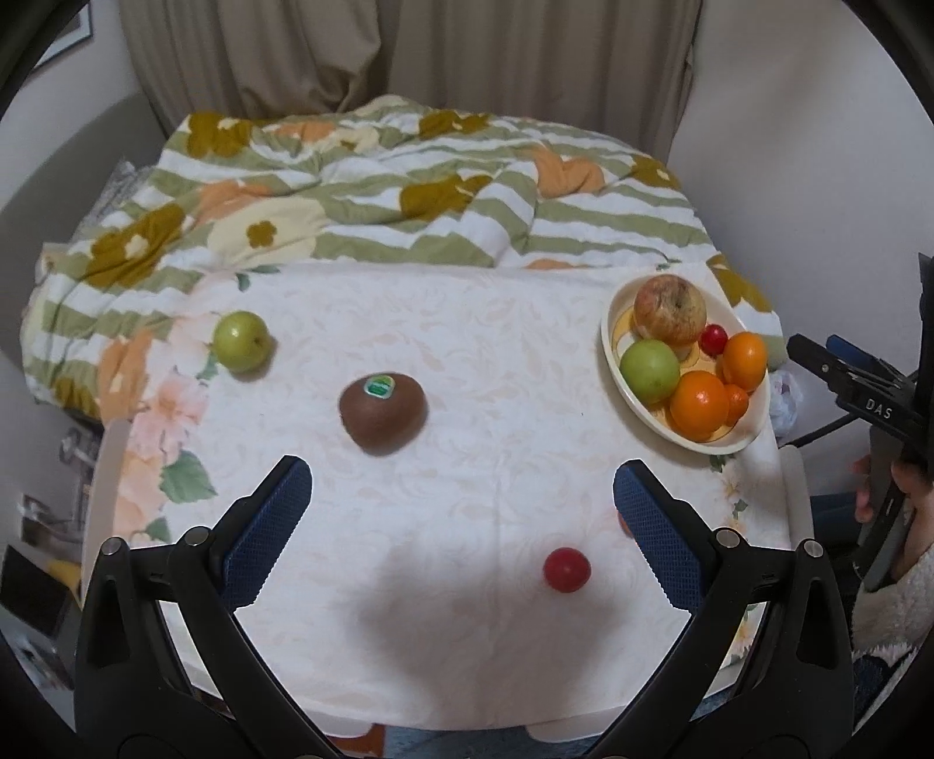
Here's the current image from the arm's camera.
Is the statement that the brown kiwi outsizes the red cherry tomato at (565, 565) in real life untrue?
no
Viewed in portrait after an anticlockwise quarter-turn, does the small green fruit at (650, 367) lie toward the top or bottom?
top
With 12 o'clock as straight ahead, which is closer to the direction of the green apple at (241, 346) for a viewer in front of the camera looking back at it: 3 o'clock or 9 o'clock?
3 o'clock
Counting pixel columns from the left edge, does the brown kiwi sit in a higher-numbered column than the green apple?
yes
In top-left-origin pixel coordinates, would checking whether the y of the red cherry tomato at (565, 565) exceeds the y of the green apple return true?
yes
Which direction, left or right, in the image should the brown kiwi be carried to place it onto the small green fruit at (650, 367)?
right
